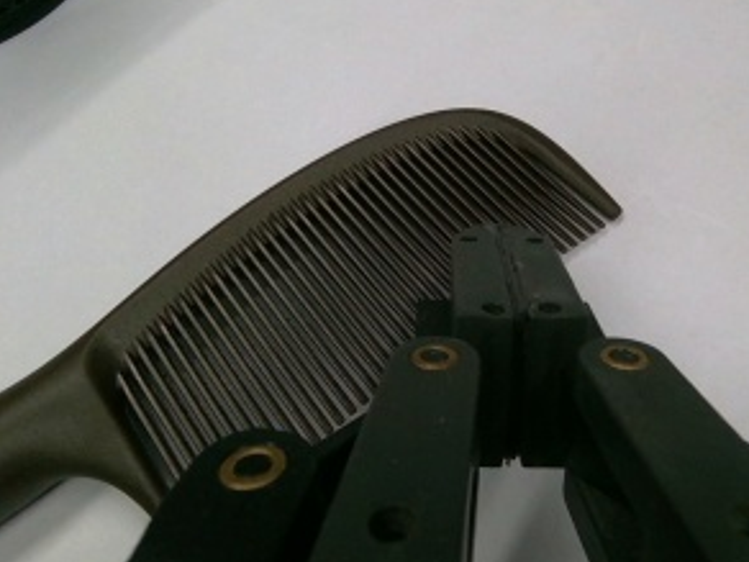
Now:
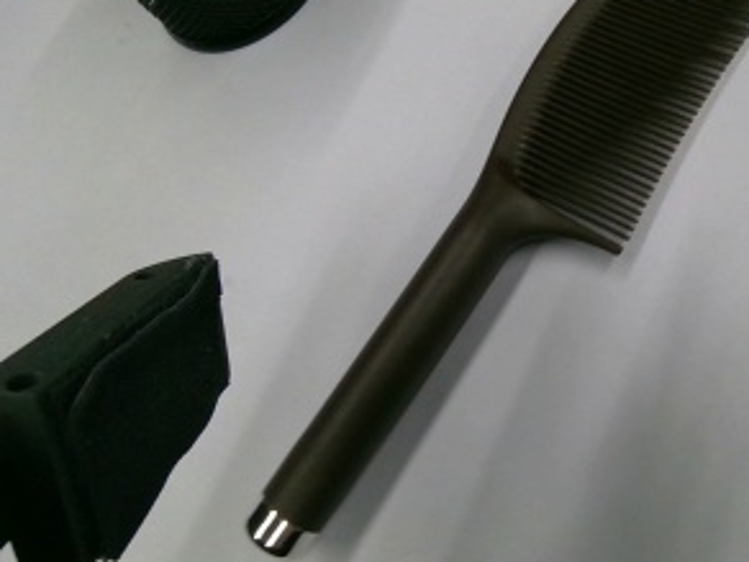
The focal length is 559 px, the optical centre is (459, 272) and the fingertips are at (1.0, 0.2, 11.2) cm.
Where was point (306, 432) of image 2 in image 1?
out of view
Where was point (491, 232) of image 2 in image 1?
[24, 450]
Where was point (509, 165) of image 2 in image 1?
[107, 361]
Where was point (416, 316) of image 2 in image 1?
out of view
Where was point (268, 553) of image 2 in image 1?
out of view
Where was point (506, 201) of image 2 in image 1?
[75, 409]
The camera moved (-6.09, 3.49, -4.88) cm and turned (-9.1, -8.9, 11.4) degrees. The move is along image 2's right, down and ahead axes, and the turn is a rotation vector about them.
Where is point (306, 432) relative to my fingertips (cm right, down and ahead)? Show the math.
Match in image 1: out of view, so can't triangulate
Depth ~ 15.0 cm
Right of the camera = (x - centre x) * depth / focal length = (306 - 459) * 15.0 / 559 = -4.1 cm
Down from the camera = (y - centre y) * depth / focal length = (432 - 272) * 15.0 / 559 = 4.3 cm
From the fingertips = (right, down, depth) - fingertips = (-4.1, 4.3, 15.0) - (1.0, 0.2, 11.2) = (-5.1, 4.1, 3.8) cm
Between the fingers? no
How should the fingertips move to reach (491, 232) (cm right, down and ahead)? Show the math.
Match in image 1: (24, 450)
Lens distortion: small
Without the rotation = (24, 450) rotated by (9.1, 8.9, -11.4) degrees = (192, 408)
Parallax in x = 192 - 491 = -299 px
Pixels from centre = 192 - 459 = -267 px
Depth = (focal length * move right - pixels from centre * move ahead) / parallax = (559 * (-6.09) - (-267) * (-4.88)) / (-299) = (-3404.31 - 1302.96) / (-299) = -4707.27 / (-299) = 15.7 cm
Right of the camera = (x - centre x) * depth / focal length = (491 - 459) * 15.7 / 559 = 0.9 cm
Down from the camera = (y - centre y) * depth / focal length = (232 - 272) * 15.7 / 559 = -1.1 cm
From the fingertips = (right, down, depth) - fingertips = (0.9, -1.1, 15.7) - (1.0, 0.2, 11.2) = (-0.1, -1.3, 4.5) cm
Between the fingers? no
